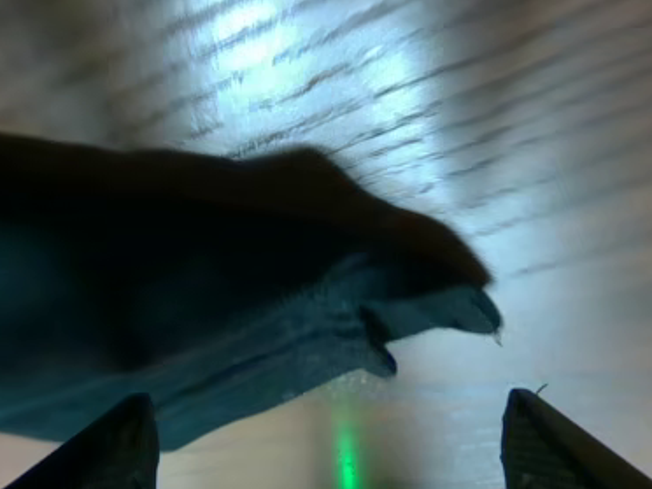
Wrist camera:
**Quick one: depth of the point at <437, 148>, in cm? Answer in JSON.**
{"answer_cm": 8.6}

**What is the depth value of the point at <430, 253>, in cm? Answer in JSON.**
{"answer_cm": 10.8}

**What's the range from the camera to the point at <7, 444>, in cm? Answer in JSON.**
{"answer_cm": 18.3}

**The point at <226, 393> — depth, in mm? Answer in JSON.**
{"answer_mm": 146}

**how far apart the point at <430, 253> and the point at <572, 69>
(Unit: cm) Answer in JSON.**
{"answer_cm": 4.4}

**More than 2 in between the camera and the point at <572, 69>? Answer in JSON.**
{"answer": true}

